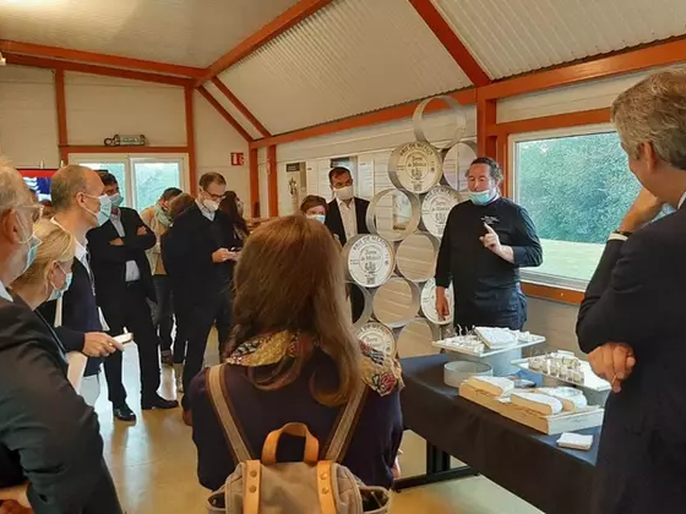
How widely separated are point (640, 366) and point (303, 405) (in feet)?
2.19

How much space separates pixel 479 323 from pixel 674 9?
187 centimetres

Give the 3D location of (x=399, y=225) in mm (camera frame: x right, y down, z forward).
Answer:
(484, -266, 5774)

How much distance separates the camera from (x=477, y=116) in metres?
4.91

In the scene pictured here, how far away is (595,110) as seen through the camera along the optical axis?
3937mm

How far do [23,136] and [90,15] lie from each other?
2.99 m

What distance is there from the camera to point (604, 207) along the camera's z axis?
4.10 meters

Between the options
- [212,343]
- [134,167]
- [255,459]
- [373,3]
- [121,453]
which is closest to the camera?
[255,459]

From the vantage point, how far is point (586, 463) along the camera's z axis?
2.03m

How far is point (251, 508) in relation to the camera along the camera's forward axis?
47.3 inches

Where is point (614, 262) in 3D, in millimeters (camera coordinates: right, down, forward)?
(564, 11, 1417)

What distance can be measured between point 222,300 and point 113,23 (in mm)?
3883

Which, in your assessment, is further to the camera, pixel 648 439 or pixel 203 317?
pixel 203 317

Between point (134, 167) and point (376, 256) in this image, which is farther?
point (134, 167)

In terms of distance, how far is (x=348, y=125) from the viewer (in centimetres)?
694

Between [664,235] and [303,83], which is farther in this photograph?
[303,83]

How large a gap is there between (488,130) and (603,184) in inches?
39.5

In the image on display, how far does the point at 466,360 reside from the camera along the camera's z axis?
300 centimetres

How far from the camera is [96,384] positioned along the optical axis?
115 inches

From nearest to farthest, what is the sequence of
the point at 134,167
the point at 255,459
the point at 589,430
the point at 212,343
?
the point at 255,459 → the point at 589,430 → the point at 212,343 → the point at 134,167

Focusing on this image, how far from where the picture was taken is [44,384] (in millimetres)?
1130

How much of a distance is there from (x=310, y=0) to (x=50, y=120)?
16.6ft

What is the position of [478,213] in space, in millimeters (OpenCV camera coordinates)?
(784, -252, 3936)
